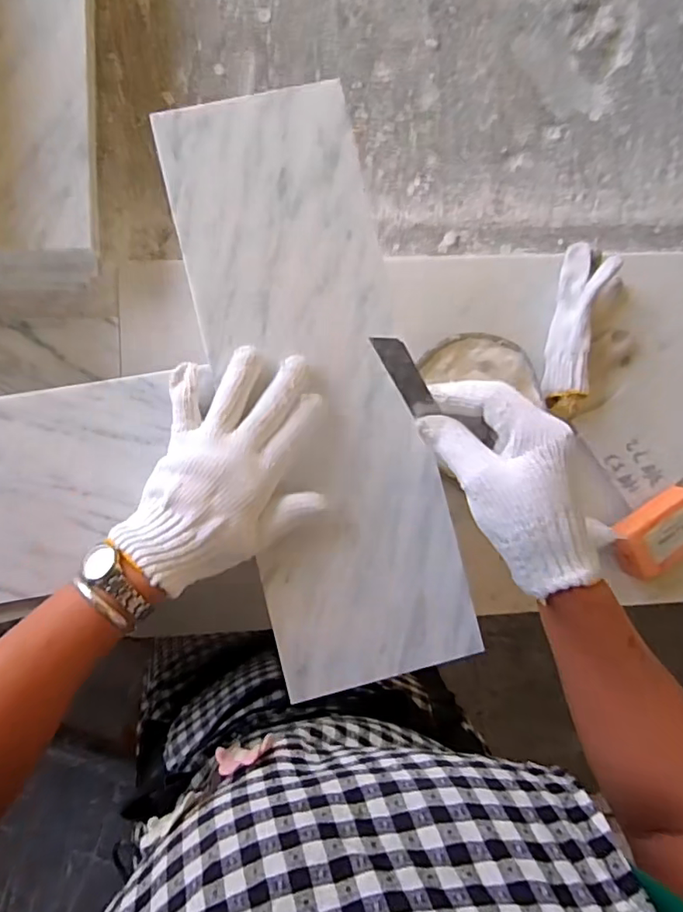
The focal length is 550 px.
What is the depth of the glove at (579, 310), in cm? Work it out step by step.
Edge pixels: (587, 243), (546, 399)
Actual span ≈ 17.3 cm
Span in pixels = sqrt((587 - 546)^2 + (399 - 243)^2) = 161 px
Distance = focal length * actual span / span in pixels = 550 * 17.3 / 161 = 59.1 cm
